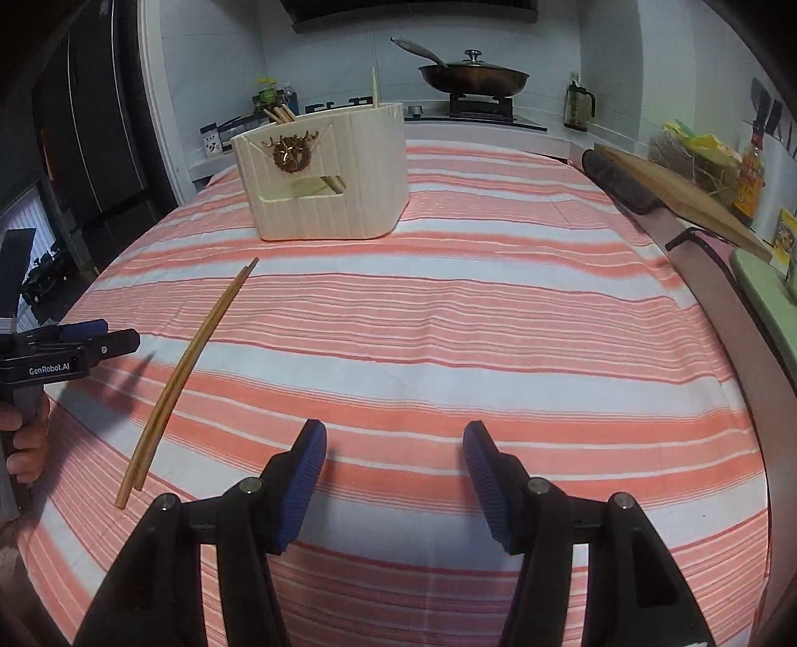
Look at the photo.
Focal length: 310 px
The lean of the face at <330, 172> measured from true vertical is 2 degrees.
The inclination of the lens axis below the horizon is 44 degrees.
